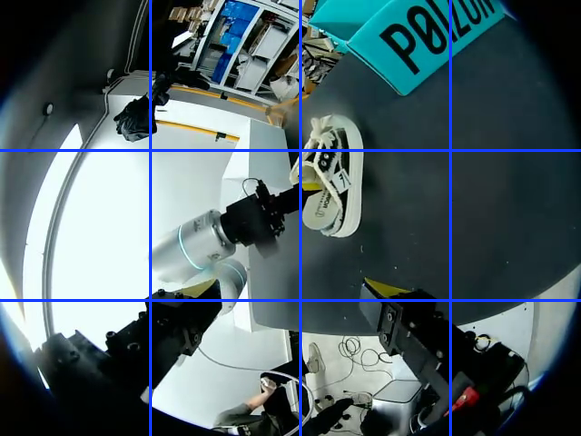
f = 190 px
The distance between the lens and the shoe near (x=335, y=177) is 0.304 m.
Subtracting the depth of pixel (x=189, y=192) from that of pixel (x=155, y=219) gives -0.220 m.
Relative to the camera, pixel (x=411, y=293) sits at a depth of 0.074 m.
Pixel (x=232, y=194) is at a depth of 0.844 m.
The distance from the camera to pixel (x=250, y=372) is 1.319 m.
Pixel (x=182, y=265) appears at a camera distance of 0.312 m.
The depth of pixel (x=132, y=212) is 1.228 m.
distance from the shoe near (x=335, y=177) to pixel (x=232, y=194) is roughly 0.641 m
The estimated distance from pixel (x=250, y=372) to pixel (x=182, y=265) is 1.712 m.
